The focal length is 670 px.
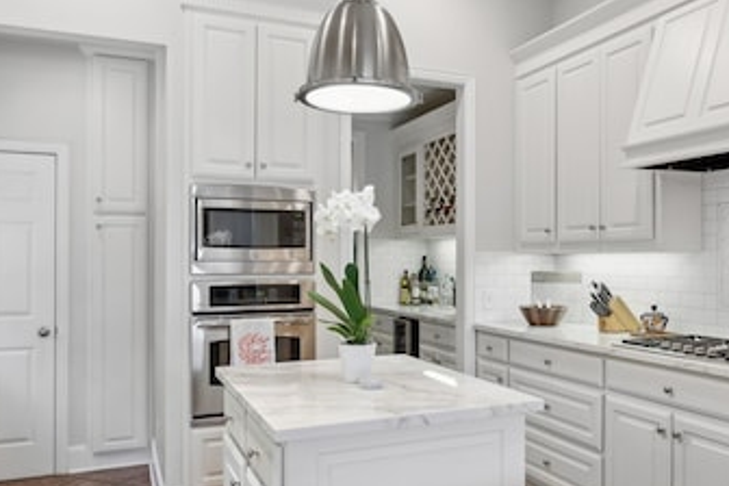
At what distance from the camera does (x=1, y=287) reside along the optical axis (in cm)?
408

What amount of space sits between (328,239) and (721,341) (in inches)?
81.3

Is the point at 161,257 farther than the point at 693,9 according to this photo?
Yes

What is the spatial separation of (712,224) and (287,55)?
243cm

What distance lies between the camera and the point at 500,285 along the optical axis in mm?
4323

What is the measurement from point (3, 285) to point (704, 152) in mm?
3855

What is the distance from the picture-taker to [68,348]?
4.21 meters

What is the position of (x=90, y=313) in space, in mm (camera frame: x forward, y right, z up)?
(4262, -1696, -445)

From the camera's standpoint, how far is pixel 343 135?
388 centimetres

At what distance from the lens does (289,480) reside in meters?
1.70

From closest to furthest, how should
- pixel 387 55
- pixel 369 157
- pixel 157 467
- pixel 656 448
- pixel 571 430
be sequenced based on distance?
pixel 387 55 < pixel 656 448 < pixel 571 430 < pixel 157 467 < pixel 369 157

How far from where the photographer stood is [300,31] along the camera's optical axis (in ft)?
12.4

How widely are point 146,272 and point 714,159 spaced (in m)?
3.36

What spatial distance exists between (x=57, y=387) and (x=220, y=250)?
1509mm

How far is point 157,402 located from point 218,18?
7.34ft

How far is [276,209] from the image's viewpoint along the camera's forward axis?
3.71 metres

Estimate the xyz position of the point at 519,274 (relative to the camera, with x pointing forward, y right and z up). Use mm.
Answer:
(4395, 1040, -213)

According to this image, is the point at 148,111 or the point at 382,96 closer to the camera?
the point at 382,96

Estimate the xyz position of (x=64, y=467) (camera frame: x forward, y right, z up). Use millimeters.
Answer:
(4196, -1841, -1389)

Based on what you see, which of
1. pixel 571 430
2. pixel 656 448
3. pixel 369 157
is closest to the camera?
pixel 656 448

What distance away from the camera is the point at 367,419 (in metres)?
1.73

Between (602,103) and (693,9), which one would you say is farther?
(602,103)

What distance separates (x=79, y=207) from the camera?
4.25 m
